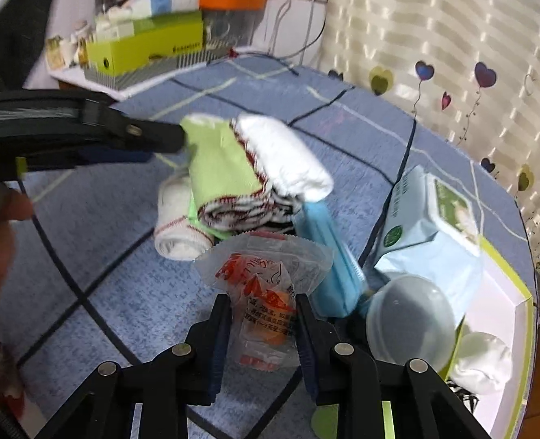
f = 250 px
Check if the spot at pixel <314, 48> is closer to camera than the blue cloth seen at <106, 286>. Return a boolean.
False
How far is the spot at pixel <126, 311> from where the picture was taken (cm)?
15.6 centimeters
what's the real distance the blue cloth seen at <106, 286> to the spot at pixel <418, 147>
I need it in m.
0.498 meters
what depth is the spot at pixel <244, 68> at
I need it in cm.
47.9 centimeters
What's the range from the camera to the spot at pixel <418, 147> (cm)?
38.7 centimeters
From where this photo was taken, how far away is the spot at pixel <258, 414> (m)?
0.129 meters
